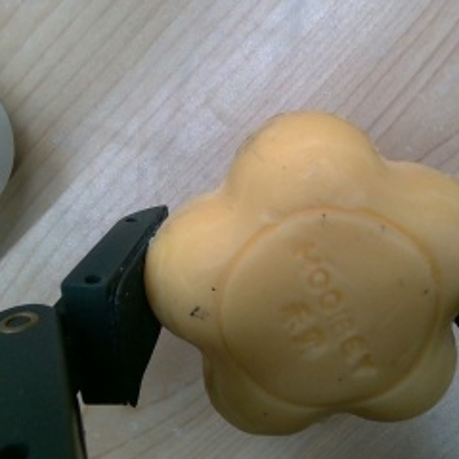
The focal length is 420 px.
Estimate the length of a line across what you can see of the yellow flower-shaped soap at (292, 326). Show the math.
Actual size: about 5.2 cm
Edge pixels: (239, 428), (382, 160)
Size in pixels = sqrt((382 - 239)^2 + (428 - 160)^2) = 304 px
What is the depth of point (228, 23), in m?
0.120
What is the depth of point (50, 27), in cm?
12.3
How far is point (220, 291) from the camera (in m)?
0.065
